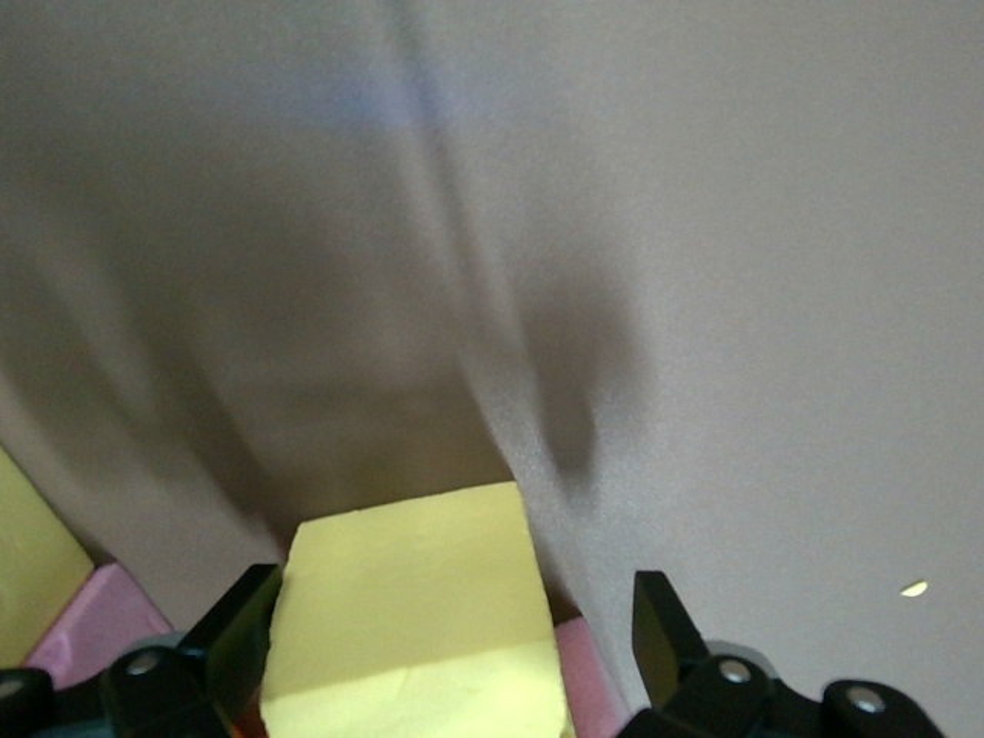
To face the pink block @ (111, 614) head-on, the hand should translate 93 mm to the left and 1 mm down.
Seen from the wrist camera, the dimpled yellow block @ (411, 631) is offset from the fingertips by 8 mm to the left.
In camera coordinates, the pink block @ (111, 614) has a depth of 158 mm.
